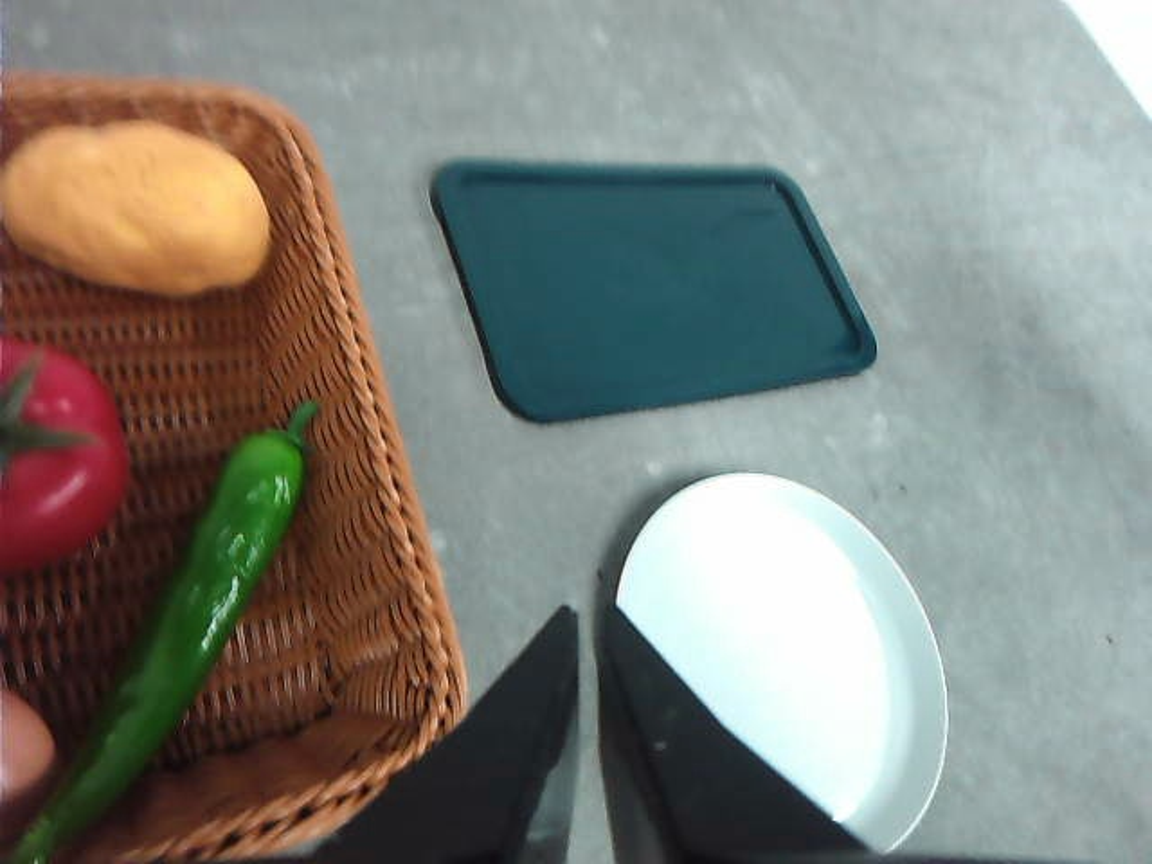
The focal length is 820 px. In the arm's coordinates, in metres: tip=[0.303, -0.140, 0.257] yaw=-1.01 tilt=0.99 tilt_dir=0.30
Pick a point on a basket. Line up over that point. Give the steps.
Basket: pixel (371, 467)
Spot straight below the gripper: (366, 835)
Offset right in the picture: about -0.025 m
Offset up in the picture: about 0.114 m
Picture right, in the arm's axes = (cos(yaw), sin(yaw)) = (cos(-1.01), sin(-1.01)) = (0.532, -0.847)
Picture up, in the arm's axes = (-sin(yaw), cos(yaw)) = (0.847, 0.532)
Move = offset right * picture right + offset up * picture up = -0.025 * (0.532, -0.847) + 0.114 * (0.847, 0.532) = (0.083, 0.082) m
Goal = tip + move = (0.303, -0.140) + (0.083, 0.082) = (0.386, -0.058) m
Distance to move = sqrt(0.083^2 + 0.082^2) = 0.117 m
Already lined up (within 0.02 m)? 0.117 >= 0.02, so no
